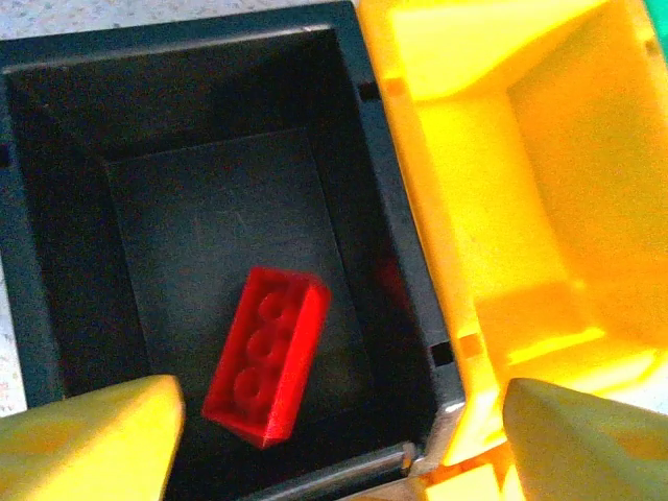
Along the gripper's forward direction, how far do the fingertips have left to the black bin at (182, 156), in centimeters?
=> ~12.7 cm
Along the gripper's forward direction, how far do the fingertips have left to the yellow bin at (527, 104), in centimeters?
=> ~16.7 cm
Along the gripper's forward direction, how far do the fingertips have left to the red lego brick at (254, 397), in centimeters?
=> ~4.4 cm
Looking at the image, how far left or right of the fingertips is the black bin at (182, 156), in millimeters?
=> 77 mm to the left
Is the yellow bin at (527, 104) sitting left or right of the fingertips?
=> Right
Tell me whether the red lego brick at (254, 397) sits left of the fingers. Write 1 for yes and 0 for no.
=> 1
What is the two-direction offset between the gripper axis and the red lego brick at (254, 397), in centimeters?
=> 3.2 cm to the left, 4.7 cm down
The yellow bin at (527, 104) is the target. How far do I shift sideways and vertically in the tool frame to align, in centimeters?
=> 10.1 cm to the right, 4.3 cm up
